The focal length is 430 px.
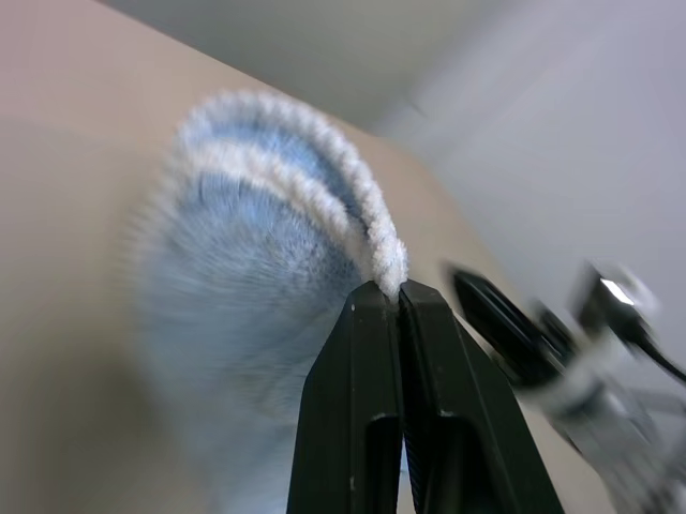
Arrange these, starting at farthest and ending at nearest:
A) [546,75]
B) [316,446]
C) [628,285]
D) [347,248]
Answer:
[546,75] > [628,285] > [347,248] > [316,446]

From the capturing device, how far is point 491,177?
0.851m

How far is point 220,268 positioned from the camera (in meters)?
0.118

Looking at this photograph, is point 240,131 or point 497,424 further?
point 240,131

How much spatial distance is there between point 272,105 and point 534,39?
89.6cm

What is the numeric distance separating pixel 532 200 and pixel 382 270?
823mm

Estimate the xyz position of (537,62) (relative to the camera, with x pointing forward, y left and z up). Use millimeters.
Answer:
(815, -377, 383)

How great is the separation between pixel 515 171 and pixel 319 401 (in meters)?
0.864

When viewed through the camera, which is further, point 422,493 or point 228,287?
point 228,287

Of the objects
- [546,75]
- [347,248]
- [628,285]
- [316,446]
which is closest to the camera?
[316,446]

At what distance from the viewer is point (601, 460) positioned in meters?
0.278

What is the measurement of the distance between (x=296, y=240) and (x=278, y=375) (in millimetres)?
42

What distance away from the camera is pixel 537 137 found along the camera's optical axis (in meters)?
0.818

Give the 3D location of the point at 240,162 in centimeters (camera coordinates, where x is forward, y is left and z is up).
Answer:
(10.5, 2.5, 2.4)

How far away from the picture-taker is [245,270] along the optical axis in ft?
0.376

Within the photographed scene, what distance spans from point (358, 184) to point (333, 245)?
0.016 meters

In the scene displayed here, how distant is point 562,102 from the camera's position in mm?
803

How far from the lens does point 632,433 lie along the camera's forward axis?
265 mm

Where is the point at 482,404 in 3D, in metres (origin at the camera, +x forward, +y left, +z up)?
(0.062, -0.020, -0.021)

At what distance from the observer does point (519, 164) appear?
2.720 feet

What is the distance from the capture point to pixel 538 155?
2.682ft

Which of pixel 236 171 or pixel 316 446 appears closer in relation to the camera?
pixel 316 446

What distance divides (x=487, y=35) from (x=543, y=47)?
0.111m
